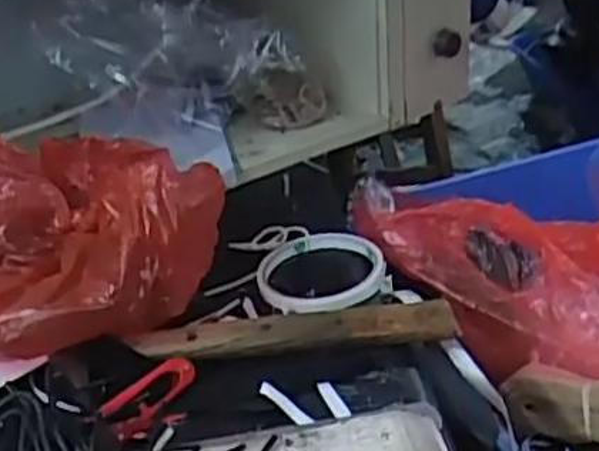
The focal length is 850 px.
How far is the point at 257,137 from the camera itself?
0.760m

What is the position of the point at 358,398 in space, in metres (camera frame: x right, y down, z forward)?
(0.033, 0.097, 0.469)

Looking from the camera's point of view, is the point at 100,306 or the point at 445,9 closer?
the point at 100,306

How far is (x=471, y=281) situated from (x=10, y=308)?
39.8 cm

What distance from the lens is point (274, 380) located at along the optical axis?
483mm

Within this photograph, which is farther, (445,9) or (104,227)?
(445,9)

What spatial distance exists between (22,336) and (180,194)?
0.375 ft

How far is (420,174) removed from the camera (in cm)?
175.3

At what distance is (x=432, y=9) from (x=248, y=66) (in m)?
0.166

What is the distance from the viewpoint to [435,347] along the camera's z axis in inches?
19.89

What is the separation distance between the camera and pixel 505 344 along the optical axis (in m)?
0.709

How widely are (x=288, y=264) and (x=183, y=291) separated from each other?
0.380ft

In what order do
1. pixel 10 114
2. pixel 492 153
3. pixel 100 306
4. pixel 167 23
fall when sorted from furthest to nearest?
pixel 492 153 > pixel 10 114 > pixel 167 23 > pixel 100 306

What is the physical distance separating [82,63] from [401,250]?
30.4 cm

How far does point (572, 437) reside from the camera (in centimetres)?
64.2

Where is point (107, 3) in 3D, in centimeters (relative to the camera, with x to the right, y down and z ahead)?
(-15.9, -18.4, 72.2)

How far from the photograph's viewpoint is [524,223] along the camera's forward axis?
2.429 feet

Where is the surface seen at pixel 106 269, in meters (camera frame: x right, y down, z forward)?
(-0.108, 0.024, 0.477)

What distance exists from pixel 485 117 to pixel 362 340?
196.0cm

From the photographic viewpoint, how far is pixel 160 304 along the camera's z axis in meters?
0.493

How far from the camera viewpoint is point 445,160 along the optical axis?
6.866 ft

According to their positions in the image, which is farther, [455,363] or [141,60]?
[141,60]

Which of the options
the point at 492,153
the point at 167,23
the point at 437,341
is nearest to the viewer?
the point at 437,341
